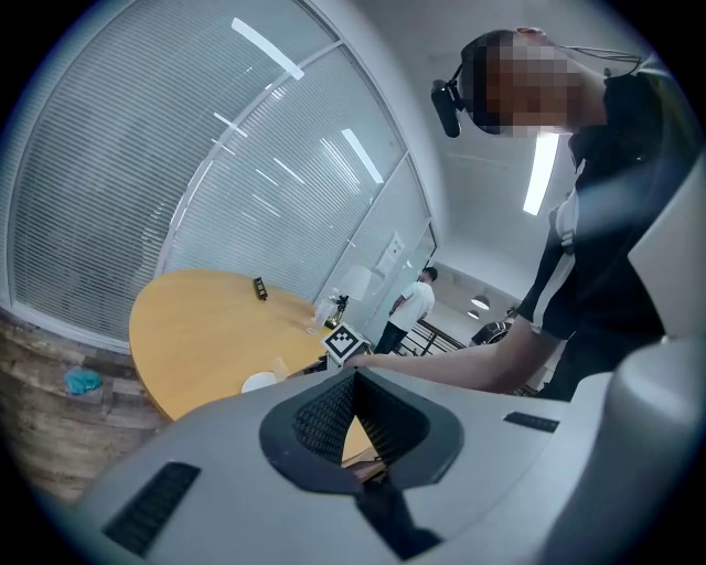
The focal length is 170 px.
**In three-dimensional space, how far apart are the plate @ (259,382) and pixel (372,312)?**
The 3D distance between the plate @ (259,382) and pixel (372,312) comes to 1.94 m.

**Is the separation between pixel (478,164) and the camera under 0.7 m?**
no

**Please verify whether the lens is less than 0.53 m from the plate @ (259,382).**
yes

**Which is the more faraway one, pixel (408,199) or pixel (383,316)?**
Out of pixel (408,199) and pixel (383,316), the one further from the camera is pixel (383,316).

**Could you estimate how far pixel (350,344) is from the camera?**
The scene depth at pixel (350,344) is 0.32 m.

